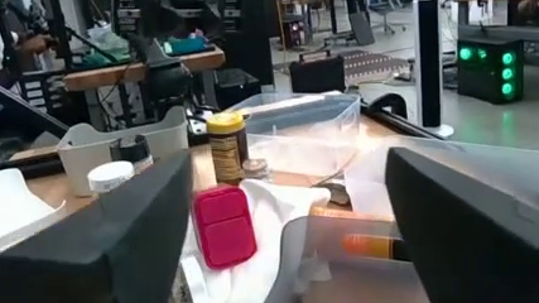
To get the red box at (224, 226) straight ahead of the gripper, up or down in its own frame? down
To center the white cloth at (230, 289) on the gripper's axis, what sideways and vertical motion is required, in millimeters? left by 28, down by 209
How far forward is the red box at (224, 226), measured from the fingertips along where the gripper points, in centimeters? 20.1
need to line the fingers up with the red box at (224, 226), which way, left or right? left
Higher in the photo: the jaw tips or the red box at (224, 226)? the jaw tips
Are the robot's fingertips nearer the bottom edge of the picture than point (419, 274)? no
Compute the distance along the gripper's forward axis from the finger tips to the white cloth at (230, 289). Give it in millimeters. 163
